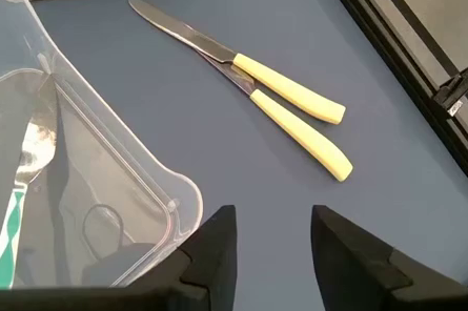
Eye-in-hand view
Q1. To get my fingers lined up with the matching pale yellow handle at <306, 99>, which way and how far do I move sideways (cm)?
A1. right 4.7 cm

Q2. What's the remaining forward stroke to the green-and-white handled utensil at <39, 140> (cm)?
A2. about 14.7 cm

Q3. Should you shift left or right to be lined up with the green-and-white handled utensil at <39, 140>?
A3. left

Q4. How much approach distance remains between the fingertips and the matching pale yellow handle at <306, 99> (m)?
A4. about 0.214 m

